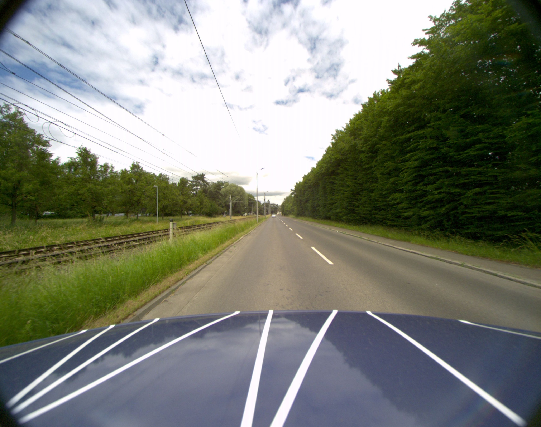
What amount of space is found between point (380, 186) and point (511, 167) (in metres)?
8.31

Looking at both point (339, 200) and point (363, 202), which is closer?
point (363, 202)

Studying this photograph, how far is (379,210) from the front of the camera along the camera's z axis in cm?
1786

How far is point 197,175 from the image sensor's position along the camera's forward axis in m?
76.1

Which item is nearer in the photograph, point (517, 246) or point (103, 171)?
point (517, 246)

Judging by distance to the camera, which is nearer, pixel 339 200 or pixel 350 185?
pixel 350 185

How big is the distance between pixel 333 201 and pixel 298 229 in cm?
1106

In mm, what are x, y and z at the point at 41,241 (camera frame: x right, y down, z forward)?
(-15243, 1703, 12595)

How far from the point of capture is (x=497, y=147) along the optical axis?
7659 mm

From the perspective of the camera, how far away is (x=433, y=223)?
10371 mm

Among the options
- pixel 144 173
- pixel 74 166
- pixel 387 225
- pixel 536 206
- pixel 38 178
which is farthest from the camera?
pixel 144 173

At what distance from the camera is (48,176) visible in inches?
655

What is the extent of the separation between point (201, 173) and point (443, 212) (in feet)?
253

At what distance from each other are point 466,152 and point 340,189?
1512 cm

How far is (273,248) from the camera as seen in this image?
30.1ft

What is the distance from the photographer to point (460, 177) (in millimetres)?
9504

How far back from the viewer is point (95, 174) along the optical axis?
22532 mm

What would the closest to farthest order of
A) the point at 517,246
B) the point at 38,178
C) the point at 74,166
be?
1. the point at 517,246
2. the point at 38,178
3. the point at 74,166

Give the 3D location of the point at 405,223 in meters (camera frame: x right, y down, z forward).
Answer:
(9.93, 0.59, 14.10)

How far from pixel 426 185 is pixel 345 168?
14418 mm

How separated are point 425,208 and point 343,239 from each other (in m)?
5.20

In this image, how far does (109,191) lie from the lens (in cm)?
2311

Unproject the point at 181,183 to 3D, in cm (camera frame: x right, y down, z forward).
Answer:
(-2090, -737, 4414)
